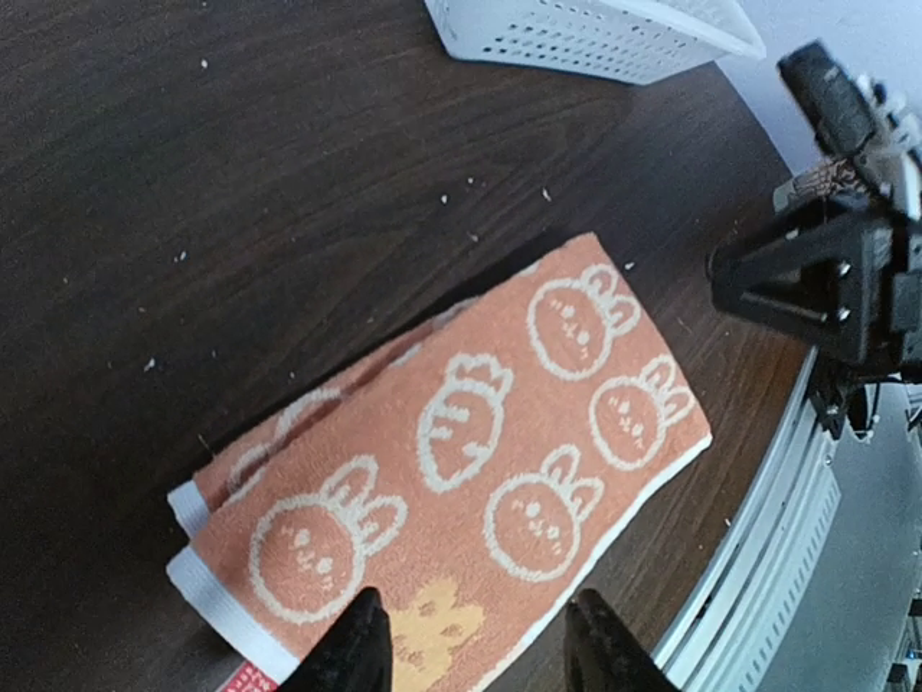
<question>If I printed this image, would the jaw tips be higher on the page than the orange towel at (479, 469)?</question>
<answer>No.</answer>
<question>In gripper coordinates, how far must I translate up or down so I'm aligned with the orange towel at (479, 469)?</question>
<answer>4 centimeters down.</answer>
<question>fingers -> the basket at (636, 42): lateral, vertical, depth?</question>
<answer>10 centimeters to the right; 17 centimeters up; 26 centimeters forward.</answer>
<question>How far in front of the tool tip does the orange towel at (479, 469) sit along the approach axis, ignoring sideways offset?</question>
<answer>10 centimeters.</answer>
